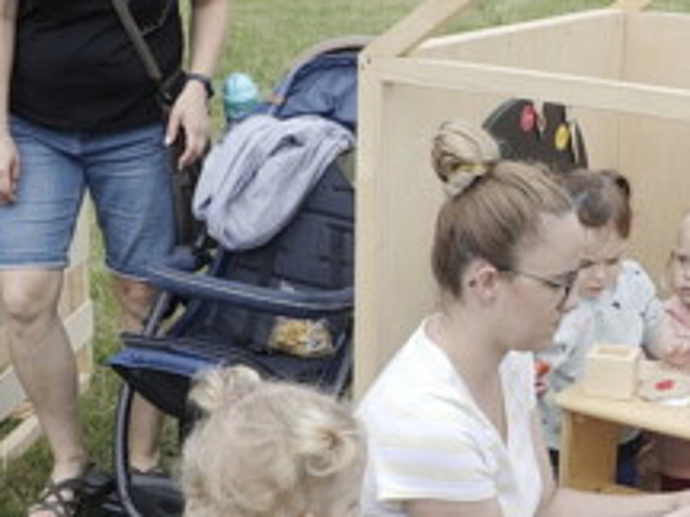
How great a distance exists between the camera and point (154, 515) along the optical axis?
4.14m

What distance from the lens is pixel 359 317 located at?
12.5ft

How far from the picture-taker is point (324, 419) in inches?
91.1

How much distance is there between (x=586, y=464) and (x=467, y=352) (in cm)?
104

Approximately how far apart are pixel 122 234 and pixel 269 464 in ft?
7.99

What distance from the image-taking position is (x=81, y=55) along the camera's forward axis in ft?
14.4

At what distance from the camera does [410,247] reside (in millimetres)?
3904

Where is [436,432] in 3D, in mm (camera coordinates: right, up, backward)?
(155, -296, -2811)

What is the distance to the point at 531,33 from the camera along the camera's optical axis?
4565 millimetres

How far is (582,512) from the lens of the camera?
335 centimetres

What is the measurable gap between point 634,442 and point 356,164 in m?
1.12

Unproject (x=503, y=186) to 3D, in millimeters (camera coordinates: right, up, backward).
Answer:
(270, 122, -2826)

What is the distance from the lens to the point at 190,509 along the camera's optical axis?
2.35 metres

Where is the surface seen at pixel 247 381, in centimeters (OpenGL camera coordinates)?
(-14, -18, -241)

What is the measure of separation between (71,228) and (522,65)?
131cm

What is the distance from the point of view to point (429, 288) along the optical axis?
4.03 meters
